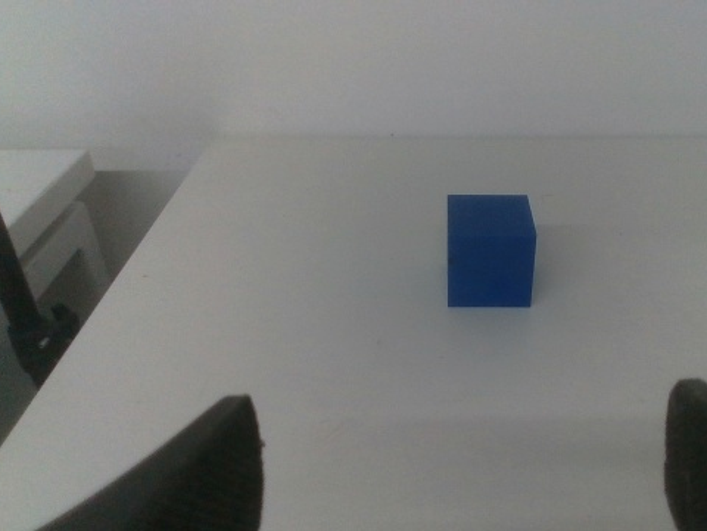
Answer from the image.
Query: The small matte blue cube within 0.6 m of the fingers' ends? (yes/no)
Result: yes
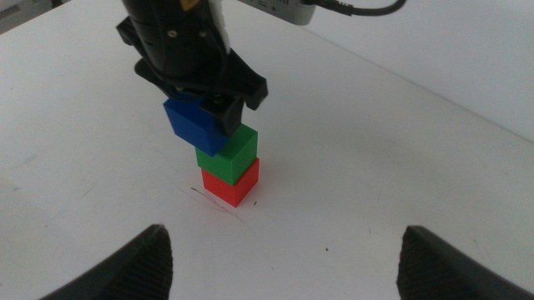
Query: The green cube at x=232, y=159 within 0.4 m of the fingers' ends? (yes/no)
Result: yes
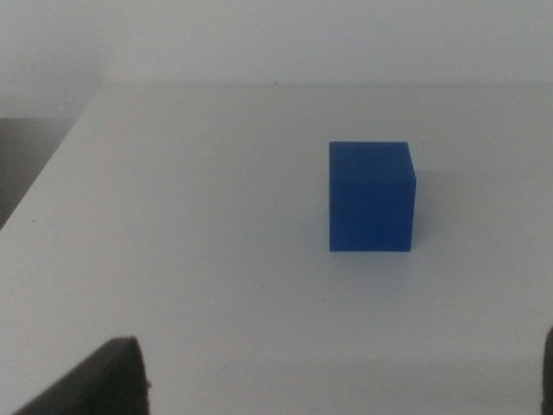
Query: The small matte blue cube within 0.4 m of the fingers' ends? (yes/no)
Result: yes
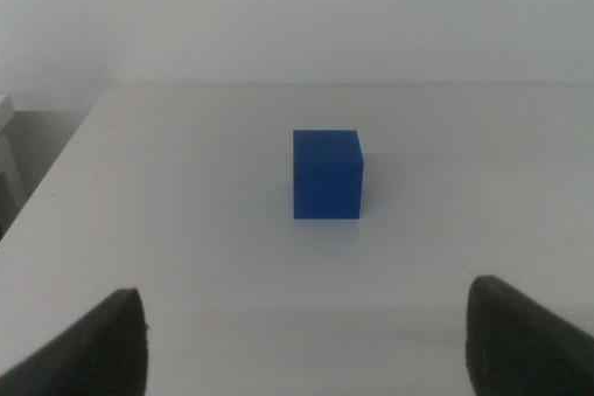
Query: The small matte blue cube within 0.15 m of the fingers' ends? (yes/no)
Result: no
